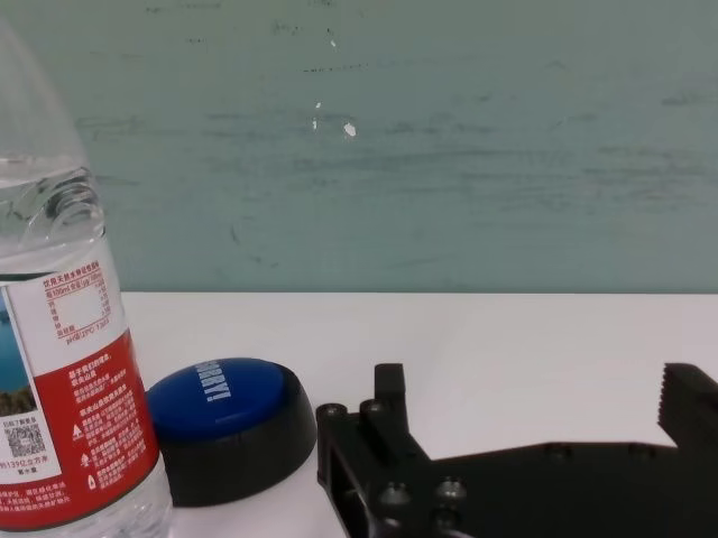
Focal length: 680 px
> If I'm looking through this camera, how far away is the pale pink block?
This photo doesn't show any pale pink block.
